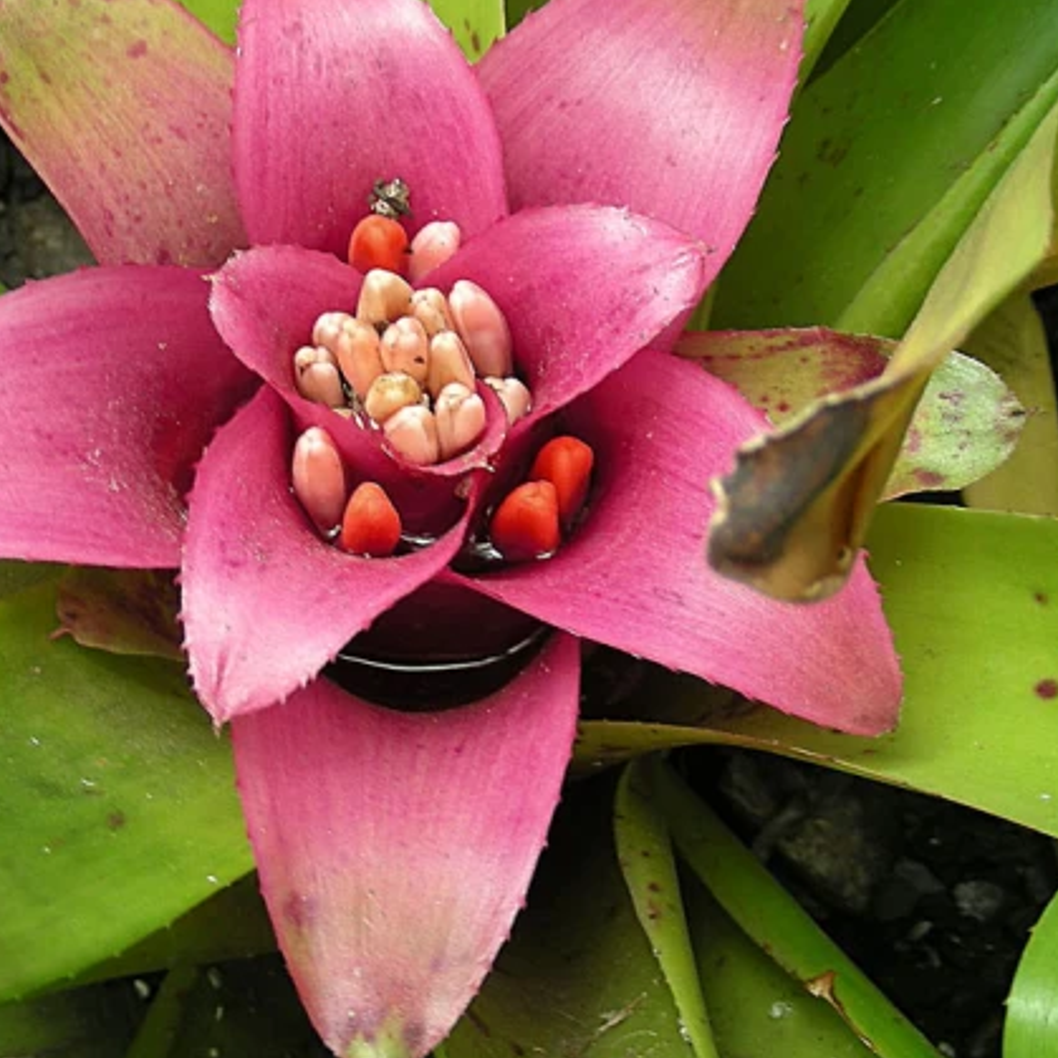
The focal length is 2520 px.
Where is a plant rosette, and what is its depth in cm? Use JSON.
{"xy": [367, 402], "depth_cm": 33.6}
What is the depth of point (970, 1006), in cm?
46.3
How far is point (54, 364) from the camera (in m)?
0.333
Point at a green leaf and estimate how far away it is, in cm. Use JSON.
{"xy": [842, 991], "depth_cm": 38.6}
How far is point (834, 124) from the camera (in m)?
0.423
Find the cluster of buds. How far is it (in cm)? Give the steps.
Position in the image: (417, 392)
Edge pixels: (377, 185), (503, 554)
Size in the image = sqrt((503 - 377)^2 + (554 - 185)^2) = 390 px
Actual size: about 5.3 cm
Distance = focal length * actual size / size in the image = 2520 * 5.3 / 390 = 34.2 cm
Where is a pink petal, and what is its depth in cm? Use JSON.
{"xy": [23, 430], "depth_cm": 32.8}
